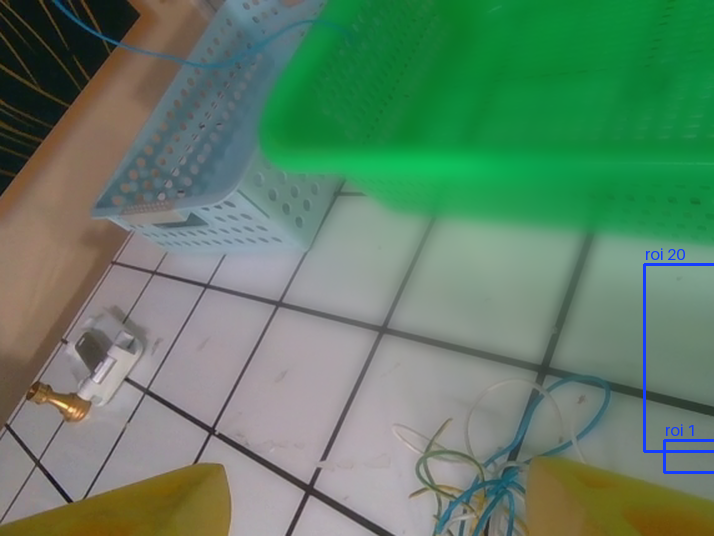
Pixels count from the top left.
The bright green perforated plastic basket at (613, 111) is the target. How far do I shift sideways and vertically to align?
Right 14cm, up 5cm.
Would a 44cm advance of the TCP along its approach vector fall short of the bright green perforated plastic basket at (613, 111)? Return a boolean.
False
